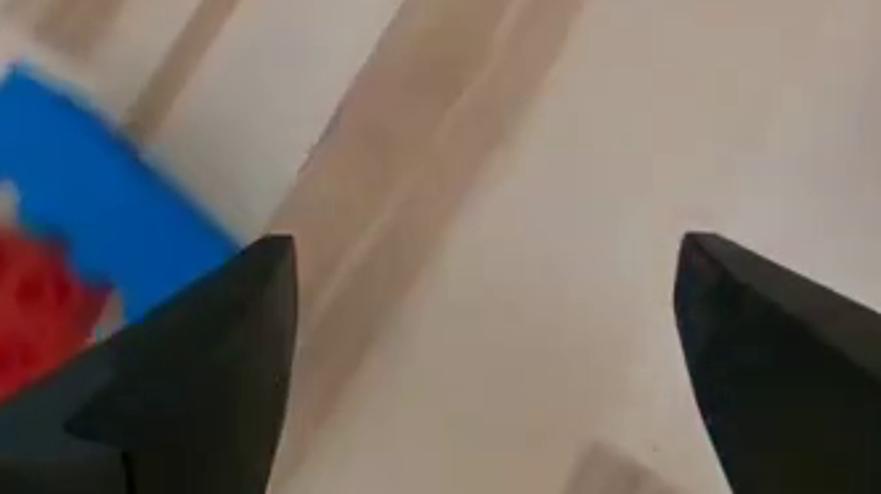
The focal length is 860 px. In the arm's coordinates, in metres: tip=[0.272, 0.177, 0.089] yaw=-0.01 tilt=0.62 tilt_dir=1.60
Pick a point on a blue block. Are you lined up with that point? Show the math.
Blue block: at (141, 240)
Spot straight below the gripper: (467, 305)
Error right in the picture: about -0.067 m
Error up in the picture: about 0.011 m
Picture right, in the arm's axes = (cos(yaw), sin(yaw)) = (cos(-0.01), sin(-0.01)) = (1.000, -0.010)
Picture up, in the arm's axes = (-sin(yaw), cos(yaw)) = (0.010, 1.000)
Move = error right * picture right + error up * picture up = -0.067 * (1.000, -0.010) + 0.011 * (0.010, 1.000) = (-0.067, 0.012) m
Goal = tip + move = (0.272, 0.177) + (-0.067, 0.012) = (0.205, 0.189) m
Length of the move = sqrt((-0.067)^2 + 0.012^2) = 0.068 m
Lined up (within 0.02 m)? 0.068 >= 0.02, so no
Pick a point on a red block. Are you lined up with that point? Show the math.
Red block: at (6, 317)
Spot straight below the gripper: (467, 305)
Error right in the picture: about -0.097 m
Error up in the picture: about -0.004 m
Picture right, in the arm's axes = (cos(yaw), sin(yaw)) = (cos(-0.01), sin(-0.01)) = (1.000, -0.010)
Picture up, in the arm's axes = (-sin(yaw), cos(yaw)) = (0.010, 1.000)
Move = error right * picture right + error up * picture up = -0.097 * (1.000, -0.010) + (-0.004) * (0.010, 1.000) = (-0.097, -0.003) m
Goal = tip + move = (0.272, 0.177) + (-0.097, -0.003) = (0.175, 0.174) m
Length of the move = sqrt((-0.097)^2 + (-0.003)^2) = 0.097 m
Lined up (within 0.02 m)? 0.097 >= 0.02, so no
